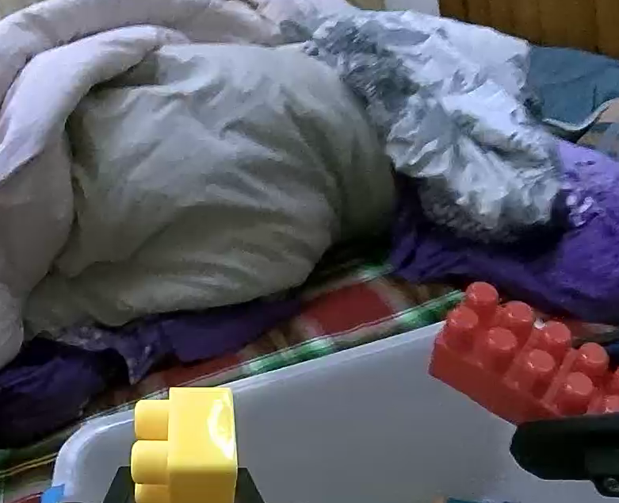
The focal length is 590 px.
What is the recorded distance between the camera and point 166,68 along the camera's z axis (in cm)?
54.6

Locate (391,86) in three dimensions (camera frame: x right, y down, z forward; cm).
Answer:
(9.2, -17.5, 61.0)

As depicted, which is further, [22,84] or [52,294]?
[52,294]

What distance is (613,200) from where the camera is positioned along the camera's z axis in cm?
60.3

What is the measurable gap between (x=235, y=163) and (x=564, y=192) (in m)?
0.34

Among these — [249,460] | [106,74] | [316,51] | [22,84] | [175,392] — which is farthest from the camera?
[316,51]

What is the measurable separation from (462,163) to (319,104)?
153mm

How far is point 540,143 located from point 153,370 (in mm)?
448

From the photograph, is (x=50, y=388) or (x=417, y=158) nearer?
(x=50, y=388)

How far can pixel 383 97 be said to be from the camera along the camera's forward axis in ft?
2.01

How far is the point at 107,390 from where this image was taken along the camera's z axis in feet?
1.73

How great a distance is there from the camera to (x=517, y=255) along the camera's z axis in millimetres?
580

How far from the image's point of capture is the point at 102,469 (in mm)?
273

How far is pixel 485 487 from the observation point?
0.35m

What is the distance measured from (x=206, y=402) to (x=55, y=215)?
407 mm

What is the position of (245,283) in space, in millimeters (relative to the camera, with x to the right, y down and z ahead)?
(-61, 30, 557)

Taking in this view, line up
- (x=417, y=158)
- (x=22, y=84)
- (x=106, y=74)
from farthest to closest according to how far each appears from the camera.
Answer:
(x=417, y=158) → (x=106, y=74) → (x=22, y=84)

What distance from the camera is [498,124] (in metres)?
0.58

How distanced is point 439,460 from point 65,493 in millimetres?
222

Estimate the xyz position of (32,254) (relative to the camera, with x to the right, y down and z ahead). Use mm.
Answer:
(-242, -2, 481)

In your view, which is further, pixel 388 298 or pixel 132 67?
pixel 388 298

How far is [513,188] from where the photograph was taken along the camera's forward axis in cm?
55.5
